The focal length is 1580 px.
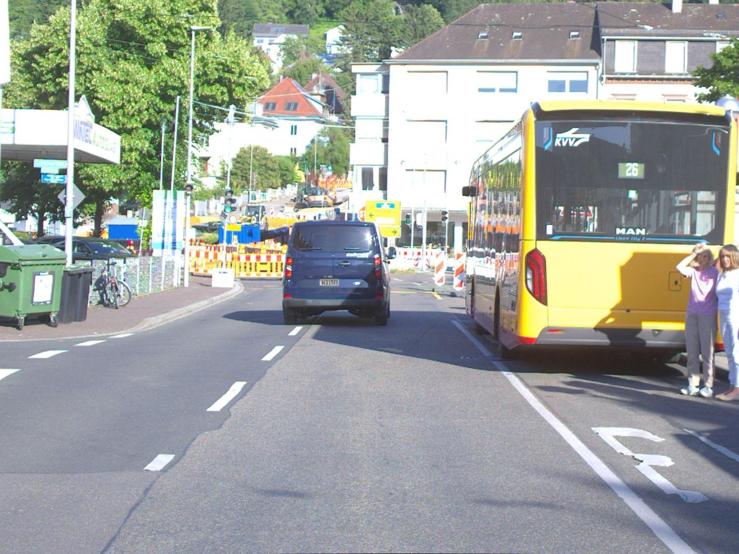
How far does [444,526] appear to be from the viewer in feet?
29.5

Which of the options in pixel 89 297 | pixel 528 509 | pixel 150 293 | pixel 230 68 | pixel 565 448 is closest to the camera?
pixel 528 509

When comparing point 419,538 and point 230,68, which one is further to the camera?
point 230,68

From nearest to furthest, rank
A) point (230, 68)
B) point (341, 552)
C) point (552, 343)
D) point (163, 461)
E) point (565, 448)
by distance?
point (341, 552), point (163, 461), point (565, 448), point (552, 343), point (230, 68)

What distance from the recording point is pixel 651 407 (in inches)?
615

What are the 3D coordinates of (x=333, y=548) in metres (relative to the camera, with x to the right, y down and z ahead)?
(-0.19, 1.39, 8.17)

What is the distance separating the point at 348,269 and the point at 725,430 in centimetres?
1577

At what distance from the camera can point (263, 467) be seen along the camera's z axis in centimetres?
1119

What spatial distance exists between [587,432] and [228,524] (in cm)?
521

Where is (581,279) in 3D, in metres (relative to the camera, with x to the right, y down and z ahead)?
(2.46, 0.03, 18.31)

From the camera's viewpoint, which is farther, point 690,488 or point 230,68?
point 230,68

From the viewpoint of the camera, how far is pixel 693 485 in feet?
34.7

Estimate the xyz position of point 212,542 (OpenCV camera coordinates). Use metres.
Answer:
(-0.83, 1.40, 8.42)

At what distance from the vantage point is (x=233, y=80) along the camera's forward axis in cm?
6223

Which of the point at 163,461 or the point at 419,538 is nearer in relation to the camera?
the point at 419,538

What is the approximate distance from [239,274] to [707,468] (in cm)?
4179

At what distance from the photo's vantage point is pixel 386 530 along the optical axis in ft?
29.0

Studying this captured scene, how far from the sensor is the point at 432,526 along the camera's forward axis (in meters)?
8.92

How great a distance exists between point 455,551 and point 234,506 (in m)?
1.81

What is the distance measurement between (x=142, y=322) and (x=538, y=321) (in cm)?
1337

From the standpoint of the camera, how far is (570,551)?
26.6 ft

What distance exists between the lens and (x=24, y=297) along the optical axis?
27874 millimetres

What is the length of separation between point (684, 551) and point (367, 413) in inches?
272
